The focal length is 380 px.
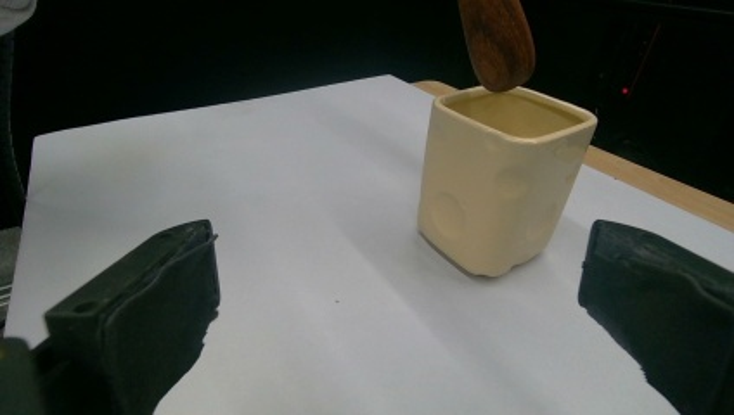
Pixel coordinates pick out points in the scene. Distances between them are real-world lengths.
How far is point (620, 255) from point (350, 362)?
171mm

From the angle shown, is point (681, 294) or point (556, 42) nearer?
point (681, 294)

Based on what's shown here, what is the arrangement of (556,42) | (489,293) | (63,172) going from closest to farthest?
(489,293)
(63,172)
(556,42)

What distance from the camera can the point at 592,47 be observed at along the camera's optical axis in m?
1.437

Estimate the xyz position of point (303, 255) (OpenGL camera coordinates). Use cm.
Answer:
(-4.7, -3.6, -28.3)

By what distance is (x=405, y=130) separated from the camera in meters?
0.469

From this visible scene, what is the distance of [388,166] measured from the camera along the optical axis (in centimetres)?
39.4

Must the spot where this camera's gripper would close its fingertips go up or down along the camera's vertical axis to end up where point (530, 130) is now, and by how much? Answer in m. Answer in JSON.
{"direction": "up", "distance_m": 0.062}

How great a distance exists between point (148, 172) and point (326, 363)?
27.9cm

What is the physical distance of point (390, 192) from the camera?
0.354m

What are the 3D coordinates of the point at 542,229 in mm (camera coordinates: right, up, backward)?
(121, -15, -258)

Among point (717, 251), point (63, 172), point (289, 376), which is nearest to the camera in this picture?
point (289, 376)

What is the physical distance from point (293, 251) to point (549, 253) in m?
0.198

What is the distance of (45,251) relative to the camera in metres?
0.277

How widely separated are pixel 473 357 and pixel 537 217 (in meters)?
0.098

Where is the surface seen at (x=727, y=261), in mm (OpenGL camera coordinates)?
(281, -43, -290)

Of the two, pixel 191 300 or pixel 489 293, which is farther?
pixel 489 293

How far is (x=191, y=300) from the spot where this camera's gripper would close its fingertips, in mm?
59

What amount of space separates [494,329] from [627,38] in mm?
1880

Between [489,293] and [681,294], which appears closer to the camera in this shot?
[681,294]

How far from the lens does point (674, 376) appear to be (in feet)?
0.215

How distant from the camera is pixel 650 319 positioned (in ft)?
0.223

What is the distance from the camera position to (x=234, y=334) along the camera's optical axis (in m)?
0.225

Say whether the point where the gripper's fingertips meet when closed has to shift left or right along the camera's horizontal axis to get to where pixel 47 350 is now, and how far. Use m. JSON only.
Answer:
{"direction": "left", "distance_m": 0.055}

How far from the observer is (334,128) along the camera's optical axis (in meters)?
0.465

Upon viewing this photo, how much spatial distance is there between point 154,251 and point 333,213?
25.5cm

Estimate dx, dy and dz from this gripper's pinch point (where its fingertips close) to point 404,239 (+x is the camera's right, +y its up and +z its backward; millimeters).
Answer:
(21, -19, -189)
